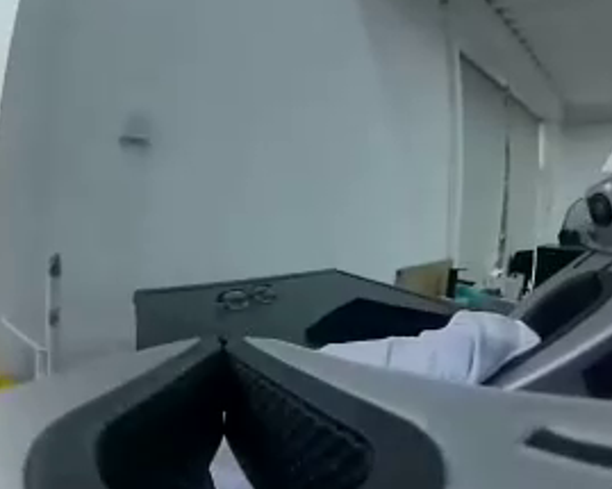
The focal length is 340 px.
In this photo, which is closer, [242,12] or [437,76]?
[242,12]

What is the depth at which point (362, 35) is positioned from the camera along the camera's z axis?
55.52 inches

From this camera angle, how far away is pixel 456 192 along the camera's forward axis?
7.075 ft

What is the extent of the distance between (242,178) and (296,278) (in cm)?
38.8

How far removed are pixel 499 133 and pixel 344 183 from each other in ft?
8.784

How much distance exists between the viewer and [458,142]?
2119 millimetres

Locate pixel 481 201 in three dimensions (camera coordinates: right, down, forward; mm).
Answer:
(1557, -333, 3025)

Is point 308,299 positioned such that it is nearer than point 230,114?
Yes

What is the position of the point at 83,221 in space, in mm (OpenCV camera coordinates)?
(-567, -41, 761)

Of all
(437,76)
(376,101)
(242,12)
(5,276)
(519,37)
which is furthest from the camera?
(519,37)

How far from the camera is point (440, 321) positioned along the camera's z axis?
0.656 metres

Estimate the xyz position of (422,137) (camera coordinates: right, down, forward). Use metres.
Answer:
(0.653, -0.561, 1.851)

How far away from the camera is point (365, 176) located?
1528mm

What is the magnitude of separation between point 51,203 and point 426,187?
1814mm

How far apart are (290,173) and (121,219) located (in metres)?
0.618

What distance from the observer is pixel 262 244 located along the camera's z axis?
118.8 cm

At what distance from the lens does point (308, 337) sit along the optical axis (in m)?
0.556

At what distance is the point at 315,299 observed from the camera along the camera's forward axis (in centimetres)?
76.7

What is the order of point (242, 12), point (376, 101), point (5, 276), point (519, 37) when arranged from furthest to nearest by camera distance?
point (519, 37) > point (376, 101) > point (242, 12) > point (5, 276)

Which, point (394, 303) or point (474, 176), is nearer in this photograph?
point (394, 303)

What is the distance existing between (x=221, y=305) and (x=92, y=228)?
17.43 inches

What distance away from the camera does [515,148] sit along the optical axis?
3.682 metres

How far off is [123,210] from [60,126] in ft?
0.937
